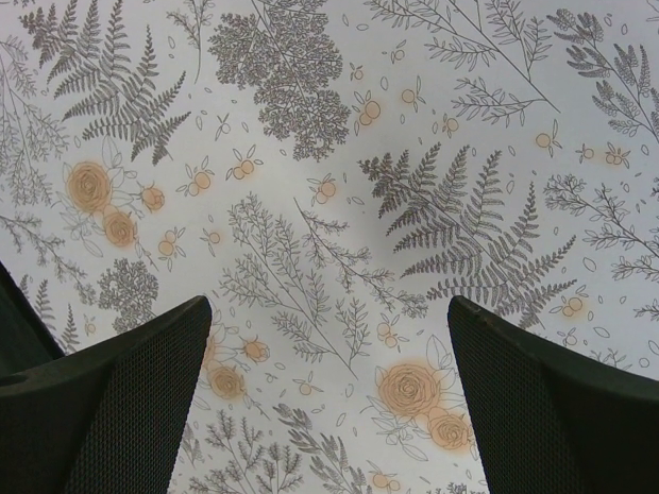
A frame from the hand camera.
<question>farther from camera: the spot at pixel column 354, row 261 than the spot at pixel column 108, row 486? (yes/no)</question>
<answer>Yes</answer>
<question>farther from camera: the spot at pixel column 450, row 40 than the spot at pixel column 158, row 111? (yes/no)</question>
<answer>No</answer>
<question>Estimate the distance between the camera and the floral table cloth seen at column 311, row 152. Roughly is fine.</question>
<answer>~29 cm</answer>
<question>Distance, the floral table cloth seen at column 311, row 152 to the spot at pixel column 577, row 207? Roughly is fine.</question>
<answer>~17 cm</answer>
